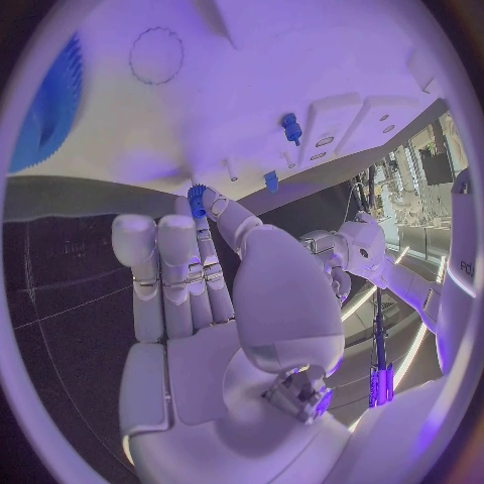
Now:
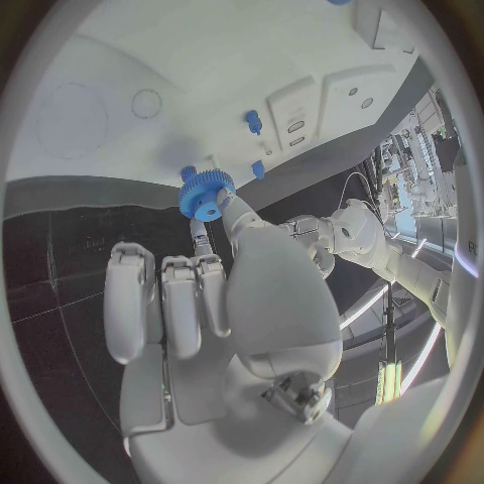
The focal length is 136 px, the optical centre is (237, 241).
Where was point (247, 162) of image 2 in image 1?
[261, 171]
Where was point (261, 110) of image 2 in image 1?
[300, 115]
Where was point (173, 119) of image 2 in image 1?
[196, 99]
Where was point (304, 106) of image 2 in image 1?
[341, 122]
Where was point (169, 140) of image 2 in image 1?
[182, 131]
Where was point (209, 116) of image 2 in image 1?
[244, 107]
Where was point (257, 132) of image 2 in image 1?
[295, 141]
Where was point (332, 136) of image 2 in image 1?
[346, 153]
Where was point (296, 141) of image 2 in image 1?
[318, 156]
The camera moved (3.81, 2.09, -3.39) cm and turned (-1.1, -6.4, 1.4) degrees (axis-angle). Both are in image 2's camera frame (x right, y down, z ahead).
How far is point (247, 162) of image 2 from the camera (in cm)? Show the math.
Match in image 1: (261, 171)
Lens distortion: too large to triangulate
Depth ≈ 21.9 cm
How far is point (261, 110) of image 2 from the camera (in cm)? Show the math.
Match in image 1: (300, 115)
Lens distortion: too large to triangulate
Depth ≈ 11.9 cm
